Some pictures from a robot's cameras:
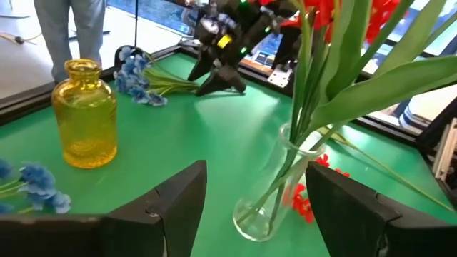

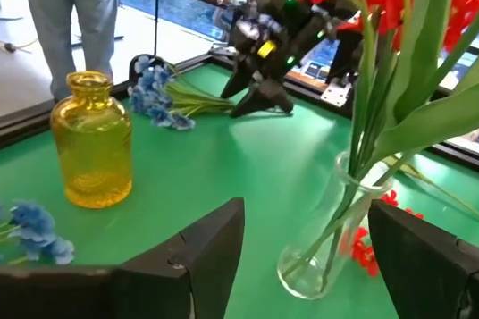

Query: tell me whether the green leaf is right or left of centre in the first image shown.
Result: right
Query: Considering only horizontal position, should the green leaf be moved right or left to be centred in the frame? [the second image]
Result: left
